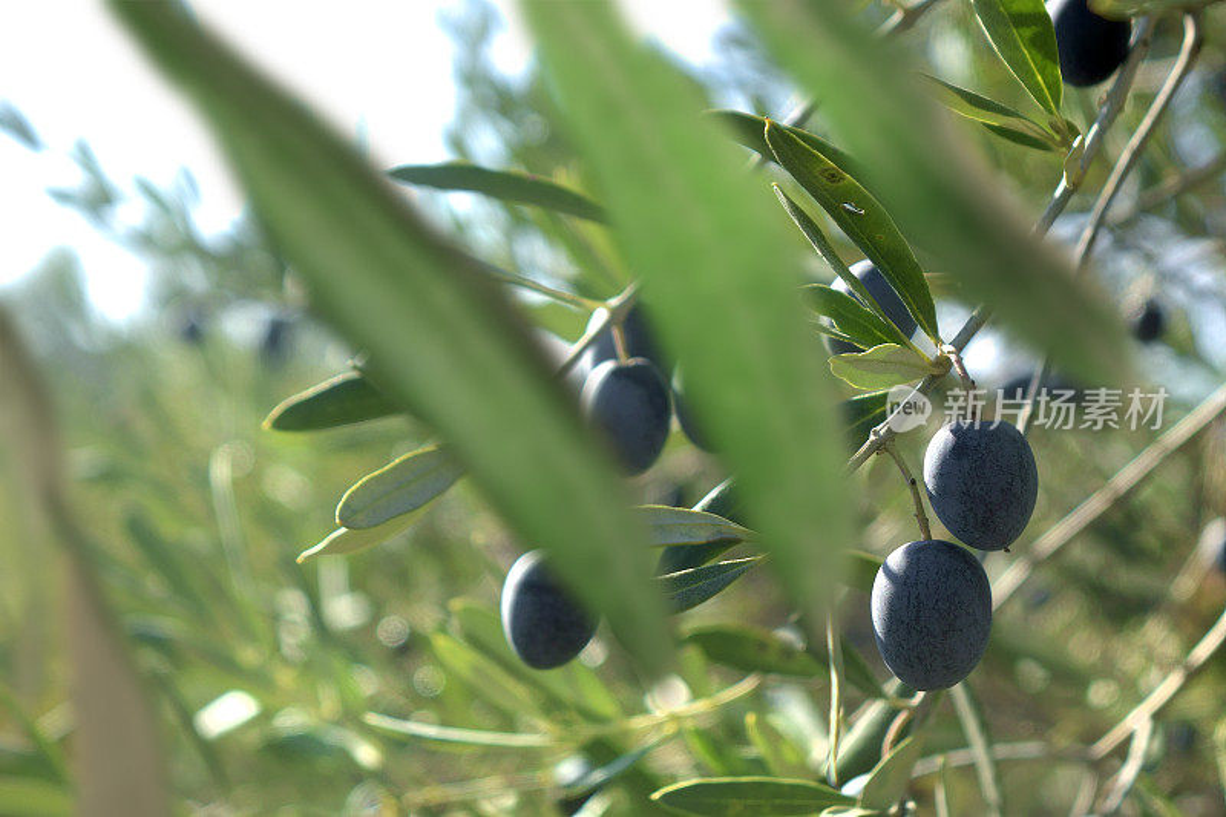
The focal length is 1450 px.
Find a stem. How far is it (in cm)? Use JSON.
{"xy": [914, 491], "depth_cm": 21.6}
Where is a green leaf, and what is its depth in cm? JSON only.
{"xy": [858, 221], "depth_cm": 20.2}
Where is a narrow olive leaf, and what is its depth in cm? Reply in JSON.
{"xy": [500, 186], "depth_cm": 23.6}
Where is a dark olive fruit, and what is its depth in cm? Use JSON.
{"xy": [930, 613], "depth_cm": 20.7}
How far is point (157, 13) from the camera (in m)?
0.111
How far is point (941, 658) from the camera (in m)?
0.207
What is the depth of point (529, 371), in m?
0.108
